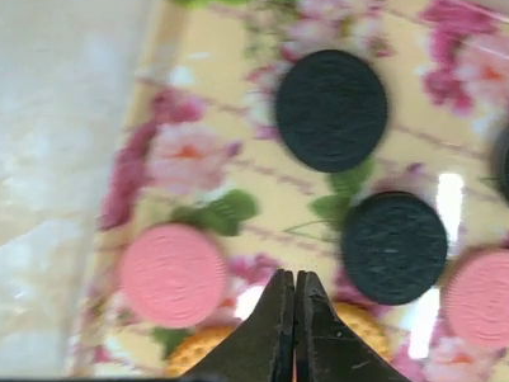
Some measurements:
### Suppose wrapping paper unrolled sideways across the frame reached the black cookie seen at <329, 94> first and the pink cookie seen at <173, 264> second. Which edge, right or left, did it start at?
right

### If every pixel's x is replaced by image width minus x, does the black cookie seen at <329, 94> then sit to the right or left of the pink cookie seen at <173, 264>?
left

